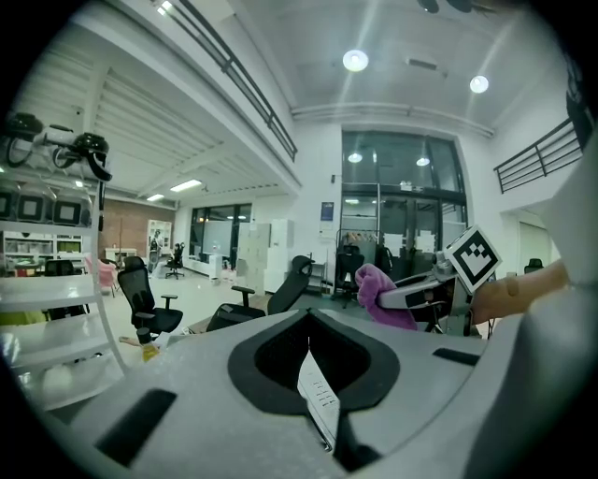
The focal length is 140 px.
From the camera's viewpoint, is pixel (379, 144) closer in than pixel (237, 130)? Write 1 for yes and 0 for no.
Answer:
0
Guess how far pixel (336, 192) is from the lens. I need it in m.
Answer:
3.24 m or so.
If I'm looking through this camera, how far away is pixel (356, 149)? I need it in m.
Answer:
Roughly 3.38 m from the viewpoint.
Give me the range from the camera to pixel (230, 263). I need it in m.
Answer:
Pixel (230, 263) sits about 4.20 m away.
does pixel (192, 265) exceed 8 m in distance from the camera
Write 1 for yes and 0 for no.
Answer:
0
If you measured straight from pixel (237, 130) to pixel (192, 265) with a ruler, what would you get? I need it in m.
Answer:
It's about 5.09 m.
